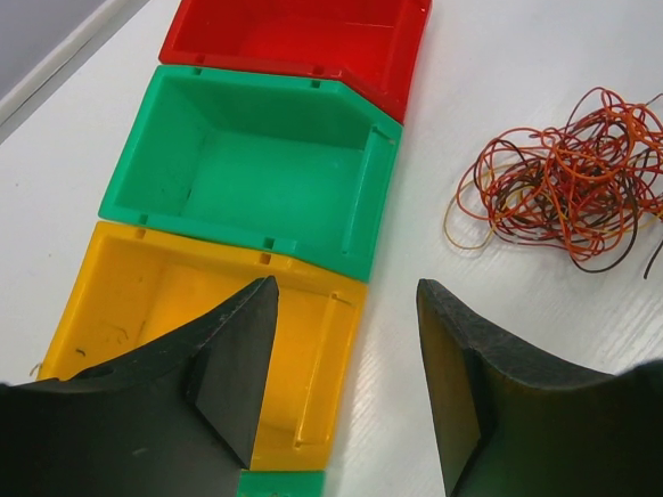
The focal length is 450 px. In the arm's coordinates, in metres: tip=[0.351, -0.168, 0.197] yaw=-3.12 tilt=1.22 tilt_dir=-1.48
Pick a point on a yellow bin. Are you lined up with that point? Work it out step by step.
Yellow bin: pixel (146, 282)
Going straight down, the gripper lands at: (400, 340)
Error right in the picture ≈ -0.186 m
Error up in the picture ≈ 0.043 m
Picture right, in the arm's axes = (cos(yaw), sin(yaw)) = (cos(-3.12), sin(-3.12)) = (-1.000, -0.022)
Picture up, in the arm's axes = (-sin(yaw), cos(yaw)) = (0.022, -1.000)
Move = error right × picture right + error up × picture up = -0.186 × (-1.000, -0.022) + 0.043 × (0.022, -1.000) = (0.187, -0.039) m
Goal = tip + move = (0.351, -0.168) + (0.187, -0.039) = (0.538, -0.207) m
Length of the move = √(0.187² + (-0.039)²) = 0.191 m
Lined up (within 0.02 m)? 0.191 ≥ 0.02, so no
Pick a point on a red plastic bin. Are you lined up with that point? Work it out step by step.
Red plastic bin: pixel (343, 19)
Going straight down, the gripper lands at: (400, 340)
Error right in the picture ≈ -0.041 m
Error up in the picture ≈ 0.280 m
Picture right, in the arm's axes = (cos(yaw), sin(yaw)) = (cos(-3.12), sin(-3.12)) = (-1.000, -0.022)
Picture up, in the arm's axes = (-sin(yaw), cos(yaw)) = (0.022, -1.000)
Move = error right × picture right + error up × picture up = -0.041 × (-1.000, -0.022) + 0.280 × (0.022, -1.000) = (0.047, -0.279) m
Goal = tip + move = (0.351, -0.168) + (0.047, -0.279) = (0.398, -0.447) m
Length of the move = √(0.047² + (-0.279)²) = 0.283 m
Lined up (within 0.02 m)? 0.283 ≥ 0.02, so no
